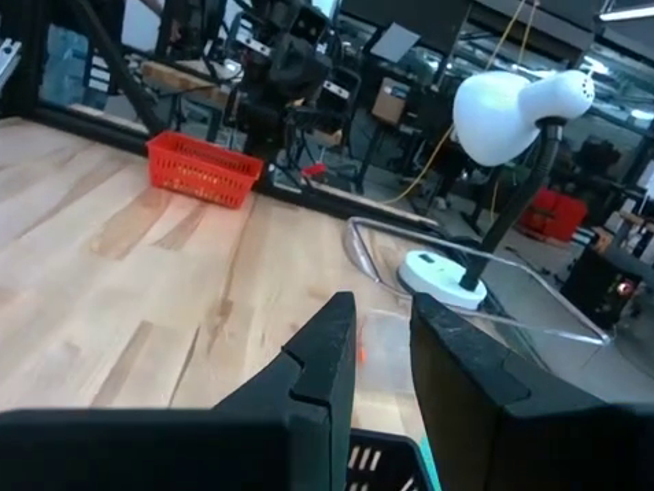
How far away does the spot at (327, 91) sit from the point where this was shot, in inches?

about 23.7 in

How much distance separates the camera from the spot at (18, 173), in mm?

about 527 mm

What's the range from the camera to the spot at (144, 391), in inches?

about 11.9 in

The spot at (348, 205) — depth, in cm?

about 82.0 cm

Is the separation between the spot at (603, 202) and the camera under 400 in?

yes

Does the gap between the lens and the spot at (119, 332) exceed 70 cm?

no

